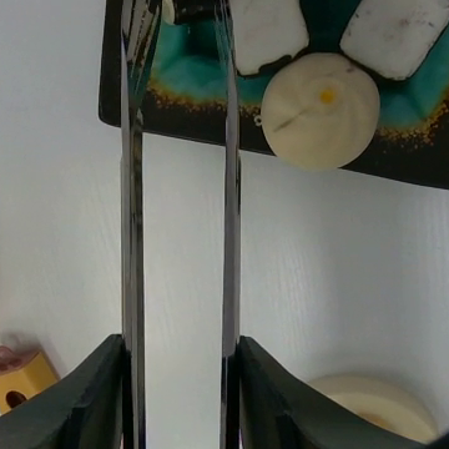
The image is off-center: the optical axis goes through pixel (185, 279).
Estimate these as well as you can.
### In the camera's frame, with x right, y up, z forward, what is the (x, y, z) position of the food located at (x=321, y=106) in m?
(0.064, 0.082, 0.230)

